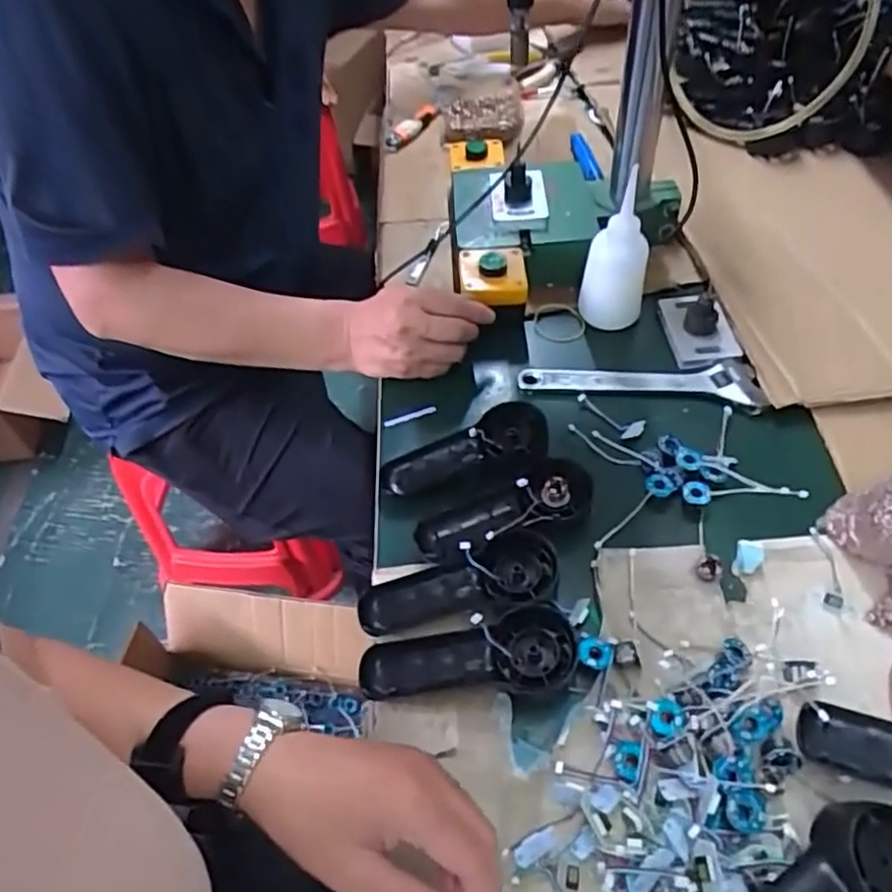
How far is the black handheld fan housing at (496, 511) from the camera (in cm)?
54.1
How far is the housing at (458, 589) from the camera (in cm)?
51.1
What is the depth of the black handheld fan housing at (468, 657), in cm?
48.0
